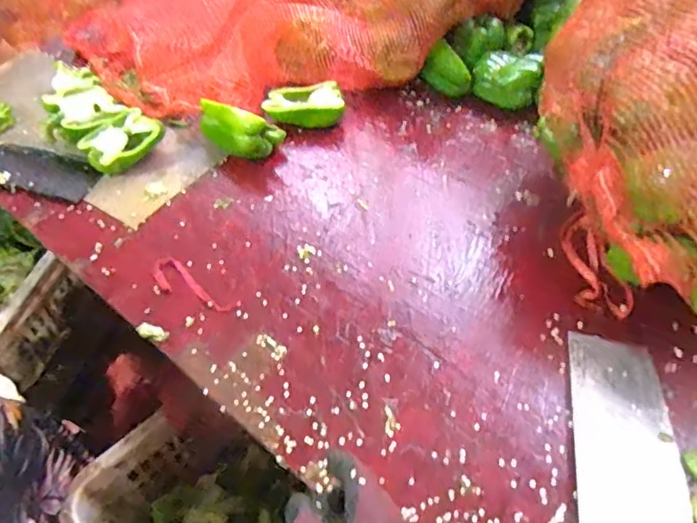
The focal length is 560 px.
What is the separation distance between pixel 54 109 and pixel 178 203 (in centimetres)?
24.7

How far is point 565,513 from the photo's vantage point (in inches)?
17.99

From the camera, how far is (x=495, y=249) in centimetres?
62.9

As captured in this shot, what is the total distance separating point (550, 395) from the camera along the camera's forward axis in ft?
1.702

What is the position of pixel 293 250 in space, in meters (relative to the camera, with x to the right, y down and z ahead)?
(-0.062, -0.012, 0.627)

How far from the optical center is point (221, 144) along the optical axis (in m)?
0.723

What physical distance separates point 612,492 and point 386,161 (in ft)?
1.466

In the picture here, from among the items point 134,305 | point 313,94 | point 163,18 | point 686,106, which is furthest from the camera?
point 163,18

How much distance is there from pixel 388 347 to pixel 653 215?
0.867 feet

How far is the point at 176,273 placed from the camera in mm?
607

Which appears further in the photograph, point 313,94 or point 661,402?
point 313,94

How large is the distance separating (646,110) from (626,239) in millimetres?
121

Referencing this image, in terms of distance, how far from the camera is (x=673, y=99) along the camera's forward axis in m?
0.461

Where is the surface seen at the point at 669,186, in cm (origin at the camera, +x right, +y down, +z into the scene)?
(26.8, -6.2, 47.5)

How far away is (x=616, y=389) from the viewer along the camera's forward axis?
52.4 centimetres

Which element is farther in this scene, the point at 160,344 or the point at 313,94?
the point at 313,94

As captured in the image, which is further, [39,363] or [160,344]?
[39,363]

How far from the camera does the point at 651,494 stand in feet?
1.531

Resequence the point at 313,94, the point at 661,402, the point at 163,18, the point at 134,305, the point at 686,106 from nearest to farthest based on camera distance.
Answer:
the point at 686,106 → the point at 661,402 → the point at 134,305 → the point at 313,94 → the point at 163,18

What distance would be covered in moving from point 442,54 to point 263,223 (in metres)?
0.357

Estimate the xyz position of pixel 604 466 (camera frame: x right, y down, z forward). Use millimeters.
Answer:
(216, 174, 477)

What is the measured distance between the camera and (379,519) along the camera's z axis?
0.357 meters

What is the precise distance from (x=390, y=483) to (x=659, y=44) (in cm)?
43.0
